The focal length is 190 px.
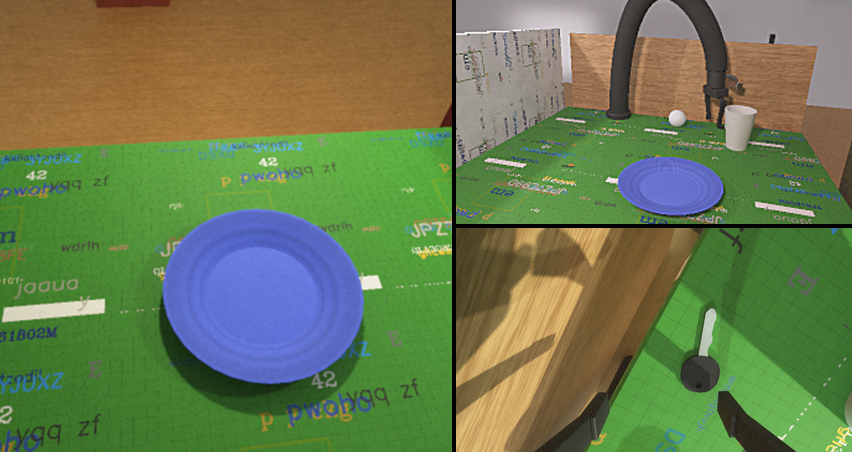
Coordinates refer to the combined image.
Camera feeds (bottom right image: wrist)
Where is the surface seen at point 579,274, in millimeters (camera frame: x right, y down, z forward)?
(-49, -44, 136)

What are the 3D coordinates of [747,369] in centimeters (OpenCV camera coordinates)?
(6.6, 2.1, 13.0)

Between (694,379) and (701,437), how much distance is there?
49 mm

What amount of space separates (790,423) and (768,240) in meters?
0.131

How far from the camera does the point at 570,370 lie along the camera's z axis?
25.9 centimetres

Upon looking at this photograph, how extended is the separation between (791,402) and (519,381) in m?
0.191

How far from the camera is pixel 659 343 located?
126 mm

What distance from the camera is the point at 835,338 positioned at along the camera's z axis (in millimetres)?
125

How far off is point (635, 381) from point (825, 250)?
14.5 cm

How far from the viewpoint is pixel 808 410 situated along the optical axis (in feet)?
0.447

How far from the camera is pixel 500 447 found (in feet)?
0.528

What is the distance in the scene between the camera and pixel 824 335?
12.4 cm

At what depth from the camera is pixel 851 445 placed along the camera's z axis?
143 millimetres

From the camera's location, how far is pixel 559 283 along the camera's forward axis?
4.57 inches

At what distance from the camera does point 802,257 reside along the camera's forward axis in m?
0.114

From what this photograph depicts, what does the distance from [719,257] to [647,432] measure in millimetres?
129

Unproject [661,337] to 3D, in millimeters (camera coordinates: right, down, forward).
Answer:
(6, -1, 125)
